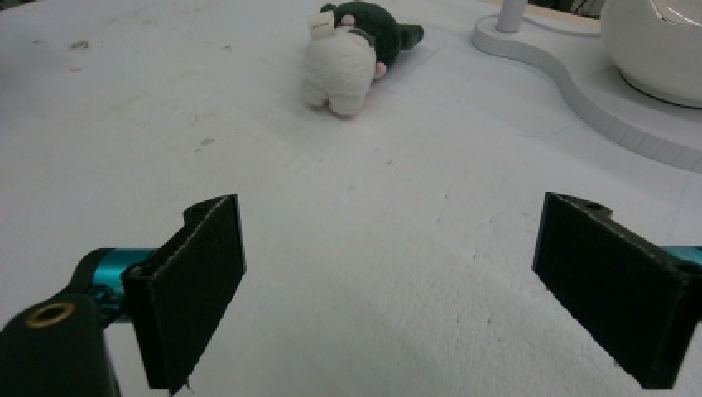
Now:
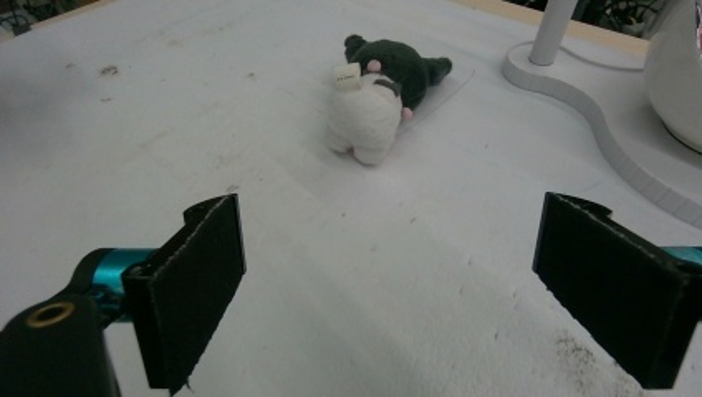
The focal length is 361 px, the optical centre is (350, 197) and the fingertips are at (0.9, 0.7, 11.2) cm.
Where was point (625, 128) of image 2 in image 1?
[588, 81]
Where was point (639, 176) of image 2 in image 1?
[602, 118]
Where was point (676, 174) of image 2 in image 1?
[636, 115]
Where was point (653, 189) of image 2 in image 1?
[615, 128]
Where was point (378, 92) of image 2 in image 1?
[352, 39]
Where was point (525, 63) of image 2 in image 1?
[493, 31]
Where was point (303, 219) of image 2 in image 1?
[280, 164]
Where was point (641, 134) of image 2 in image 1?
[604, 86]
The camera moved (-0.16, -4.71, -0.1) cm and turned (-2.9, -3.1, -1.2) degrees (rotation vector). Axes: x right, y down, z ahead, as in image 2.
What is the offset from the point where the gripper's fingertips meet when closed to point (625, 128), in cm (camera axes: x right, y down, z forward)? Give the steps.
Match in image 1: (588, 81)
Lens distortion: small
With the camera's turn undone = (588, 81) rotated by (2.9, 3.1, 1.2) degrees = (625, 61)
Parallax in y = 61 - 128 = -67 px
Pixels from centre = 61 - 197 = -136 px
Depth = (focal length × move down - pixels from centre × move ahead) / parallax = (361 × (-4.71) - (-136) × (-0.1)) / (-67) = (-1700.31 - 13.6) / (-67) = -1713.91 / (-67) = 25.6 cm
Right of the camera ≈ 19.7 cm
Down from the camera ≈ -5.0 cm
From the fingertips = (right, down, depth) - fingertips = (19.7, -5.0, 25.6) - (0.9, 0.7, 11.2) = (18.8, -5.7, 14.4) cm
Between the fingers? no
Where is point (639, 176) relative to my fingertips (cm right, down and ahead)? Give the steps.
Match in image 1: (602, 118)
Lens distortion: small
With the camera's turn undone = (602, 118) rotated by (2.9, 3.1, 1.2) degrees = (638, 101)
Parallax in y = 101 - 176 = -75 px
Pixels from centre = 101 - 197 = -96 px
Depth = (focal length × move down - pixels from centre × move ahead) / parallax = (361 × (-4.71) - (-96) × (-0.1)) / (-75) = (-1700.31 - 9.6) / (-75) = -1709.91 / (-75) = 22.8 cm
Right of the camera ≈ 18.5 cm
Down from the camera ≈ -1.4 cm
From the fingertips = (right, down, depth) - fingertips = (18.5, -1.4, 22.8) - (0.9, 0.7, 11.2) = (17.6, -2.1, 11.6) cm
Between the fingers? no
